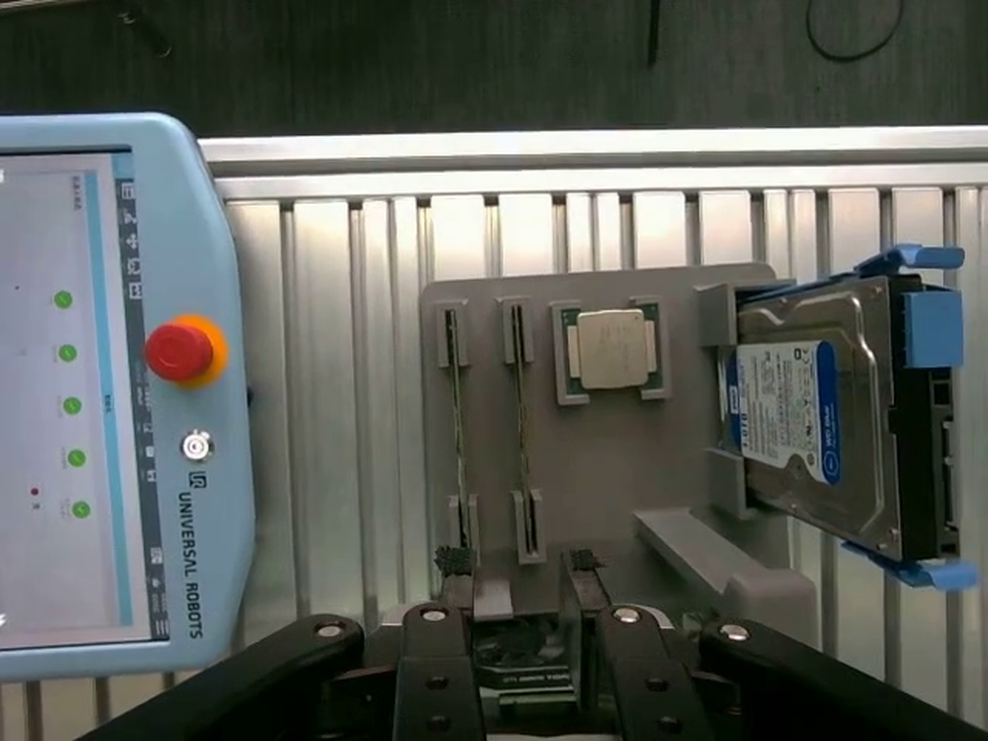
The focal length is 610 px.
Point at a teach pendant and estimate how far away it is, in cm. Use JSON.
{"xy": [110, 386], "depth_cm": 31.8}
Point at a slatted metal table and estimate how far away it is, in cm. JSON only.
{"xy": [340, 386], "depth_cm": 35.7}
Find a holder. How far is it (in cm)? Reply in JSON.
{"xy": [602, 465], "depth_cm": 35.4}
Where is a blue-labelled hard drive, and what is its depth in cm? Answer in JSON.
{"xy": [820, 416], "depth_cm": 25.0}
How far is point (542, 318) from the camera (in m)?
0.351
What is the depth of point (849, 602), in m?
0.371
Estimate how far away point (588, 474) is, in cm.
35.4
